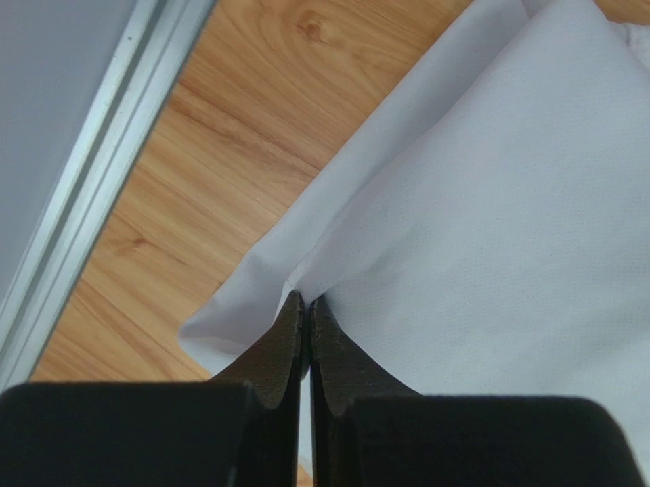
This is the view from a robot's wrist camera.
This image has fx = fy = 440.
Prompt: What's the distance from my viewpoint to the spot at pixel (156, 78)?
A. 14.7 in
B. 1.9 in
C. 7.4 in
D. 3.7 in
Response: C

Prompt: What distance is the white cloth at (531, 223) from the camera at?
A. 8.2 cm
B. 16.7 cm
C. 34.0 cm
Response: B

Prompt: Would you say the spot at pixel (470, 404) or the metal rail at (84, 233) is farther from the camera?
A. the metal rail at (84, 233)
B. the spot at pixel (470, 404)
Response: A

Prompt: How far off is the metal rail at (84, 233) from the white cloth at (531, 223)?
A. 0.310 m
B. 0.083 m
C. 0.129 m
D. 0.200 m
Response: D

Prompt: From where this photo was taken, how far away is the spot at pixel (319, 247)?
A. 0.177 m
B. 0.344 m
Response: A

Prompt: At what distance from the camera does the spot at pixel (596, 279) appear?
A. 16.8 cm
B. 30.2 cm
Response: A

